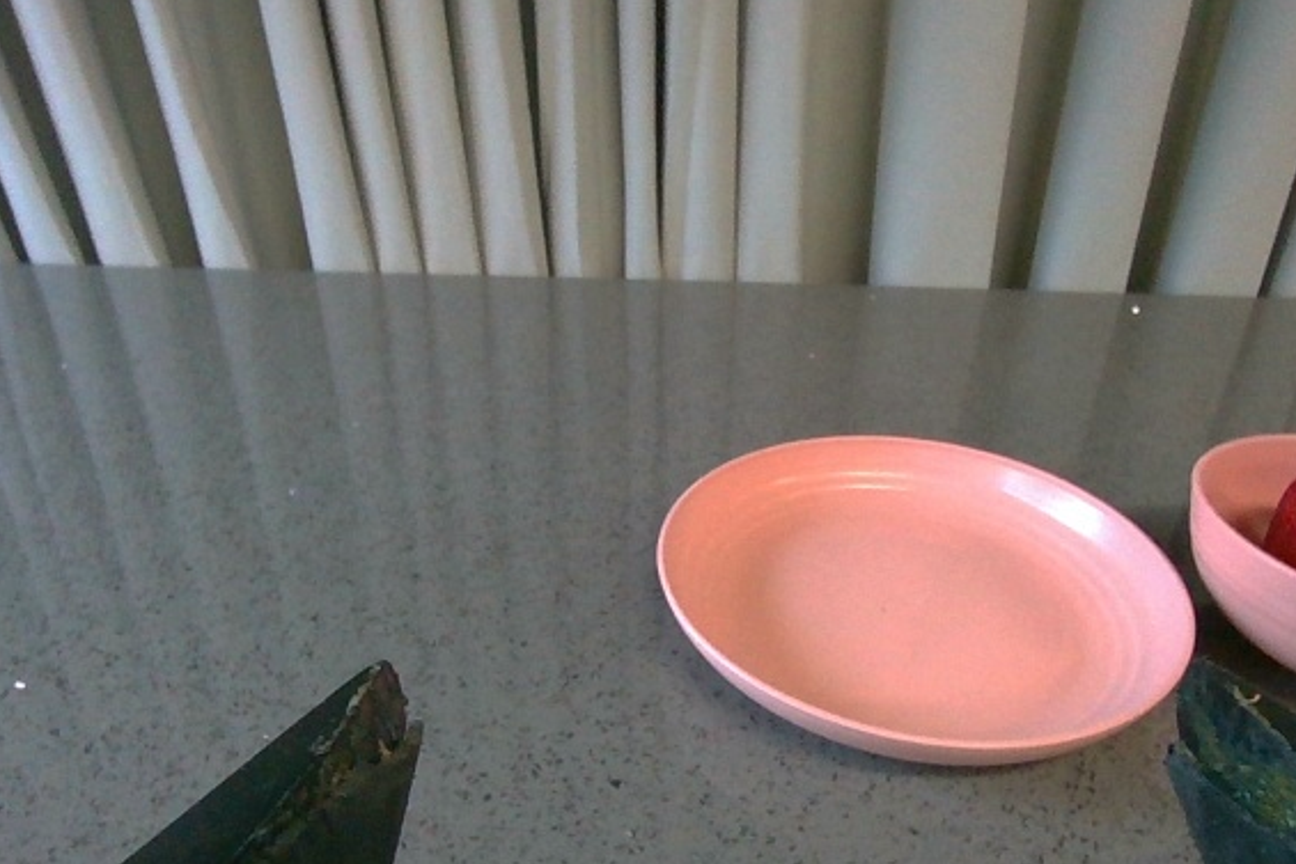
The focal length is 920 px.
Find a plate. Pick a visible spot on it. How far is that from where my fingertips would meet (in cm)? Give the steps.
Where the fingertips would meet: pixel (772, 675), depth ≈ 10.2 cm
Plate: pixel (923, 594), depth ≈ 36.4 cm
Ahead = object depth − fingertip depth = 36.4 − 10.2 = 26.2 cm
Right of the fingertips ≈ 8.3 cm
Down from the fingertips ≈ 2.3 cm
Straight-line distance = √(ahead² + right² + down²) = √(26.2² + 8.3² + 2.3²) = 27.6 cm
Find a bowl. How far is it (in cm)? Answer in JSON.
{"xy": [1267, 594], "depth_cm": 29.9}
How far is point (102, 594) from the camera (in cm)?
36.3
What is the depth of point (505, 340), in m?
0.62
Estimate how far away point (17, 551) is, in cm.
38.7
